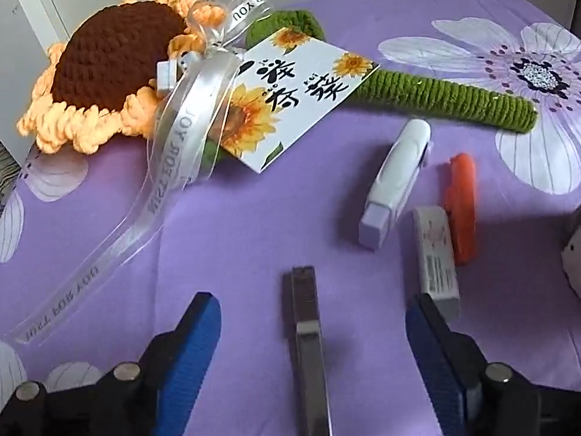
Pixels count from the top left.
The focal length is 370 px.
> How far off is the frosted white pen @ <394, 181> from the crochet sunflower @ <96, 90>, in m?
0.219 m.
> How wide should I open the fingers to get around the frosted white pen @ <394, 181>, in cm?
1.8 cm.
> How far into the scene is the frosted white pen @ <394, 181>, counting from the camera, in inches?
6.7 in.
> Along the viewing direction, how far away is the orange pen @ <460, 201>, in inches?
6.9 in.
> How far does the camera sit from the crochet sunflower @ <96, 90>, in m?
0.224 m.
